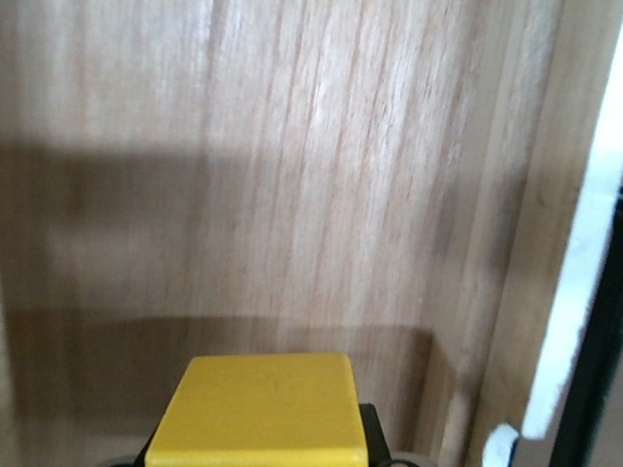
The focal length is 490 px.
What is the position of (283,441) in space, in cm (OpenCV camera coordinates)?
(-0.7, 5.0, 11.5)

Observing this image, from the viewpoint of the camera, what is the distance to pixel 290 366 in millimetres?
154

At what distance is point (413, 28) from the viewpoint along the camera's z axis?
0.171 metres

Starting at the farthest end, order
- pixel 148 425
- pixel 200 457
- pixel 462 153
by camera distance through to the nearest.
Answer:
1. pixel 148 425
2. pixel 462 153
3. pixel 200 457

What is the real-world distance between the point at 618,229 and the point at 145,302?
0.559 ft

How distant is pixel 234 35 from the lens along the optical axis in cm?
17.2

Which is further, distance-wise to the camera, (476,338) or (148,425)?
(148,425)

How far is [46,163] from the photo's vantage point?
181 mm

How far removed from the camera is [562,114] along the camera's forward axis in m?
0.126

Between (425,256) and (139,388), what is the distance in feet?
0.437

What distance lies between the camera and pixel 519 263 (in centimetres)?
14.0

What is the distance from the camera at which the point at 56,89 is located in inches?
6.91

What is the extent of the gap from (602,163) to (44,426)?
0.766ft

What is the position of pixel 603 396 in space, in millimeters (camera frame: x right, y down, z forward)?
(100, 56, 165)

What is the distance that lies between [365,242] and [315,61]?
69 millimetres

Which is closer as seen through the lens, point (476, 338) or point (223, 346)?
point (476, 338)

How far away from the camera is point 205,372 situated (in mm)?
152
